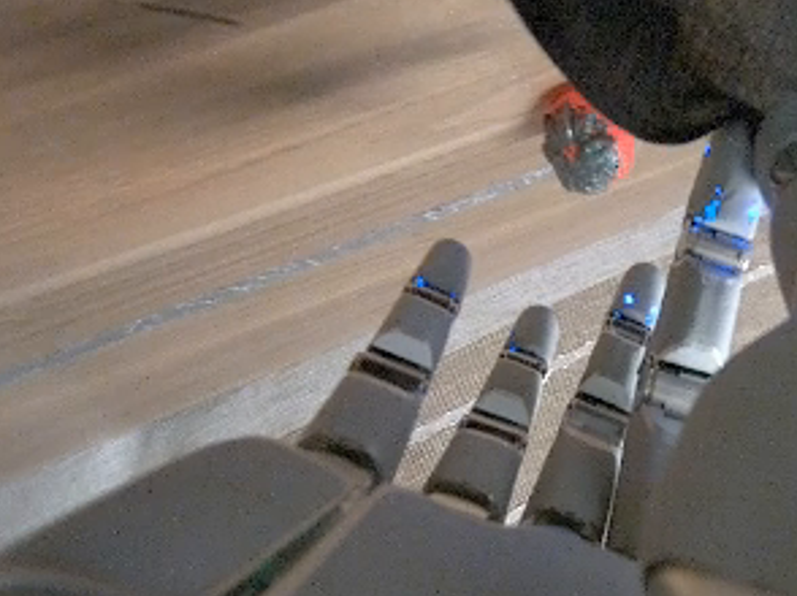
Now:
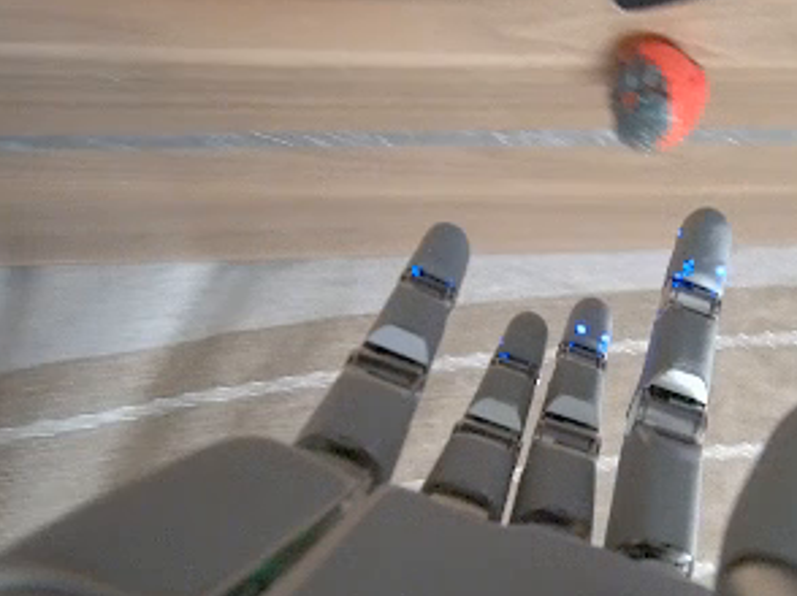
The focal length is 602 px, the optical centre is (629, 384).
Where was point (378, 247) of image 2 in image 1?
[311, 350]
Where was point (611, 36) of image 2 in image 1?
[534, 96]
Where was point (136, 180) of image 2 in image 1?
[48, 393]
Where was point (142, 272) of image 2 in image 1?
[62, 468]
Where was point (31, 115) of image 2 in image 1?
out of view
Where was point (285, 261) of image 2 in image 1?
[215, 398]
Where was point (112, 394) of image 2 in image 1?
out of view
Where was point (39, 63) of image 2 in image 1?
out of view
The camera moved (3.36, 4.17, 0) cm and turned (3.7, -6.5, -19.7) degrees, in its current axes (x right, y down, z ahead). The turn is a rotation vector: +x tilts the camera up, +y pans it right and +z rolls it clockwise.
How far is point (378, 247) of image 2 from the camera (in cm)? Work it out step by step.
Same point in image 1: (311, 350)
Lens distortion: small, but non-square pixels can throw off triangulation
Depth by eye ≈ 54.7 cm
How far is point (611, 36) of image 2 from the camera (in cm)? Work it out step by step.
Same point in image 1: (534, 96)
Lens distortion: small, but non-square pixels can throw off triangulation
Depth by eye ≈ 26.1 cm
